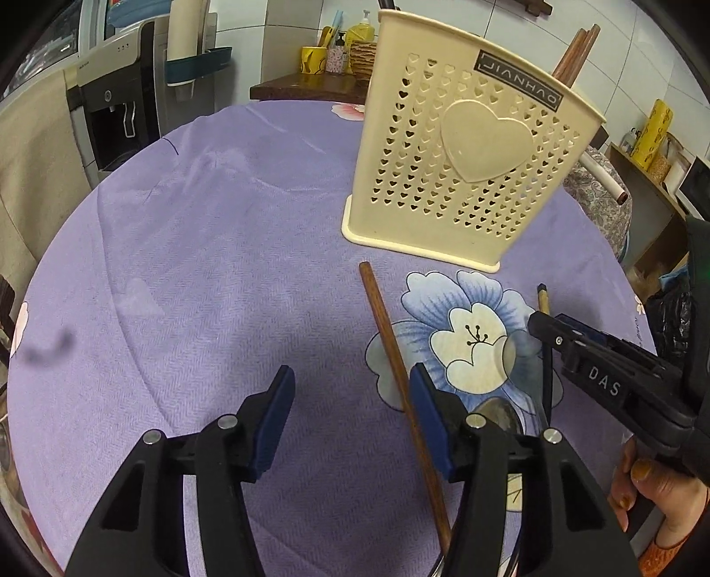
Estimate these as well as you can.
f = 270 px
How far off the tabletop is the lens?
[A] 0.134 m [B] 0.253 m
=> [A]
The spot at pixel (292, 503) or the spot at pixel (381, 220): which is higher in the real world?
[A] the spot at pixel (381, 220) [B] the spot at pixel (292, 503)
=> [A]
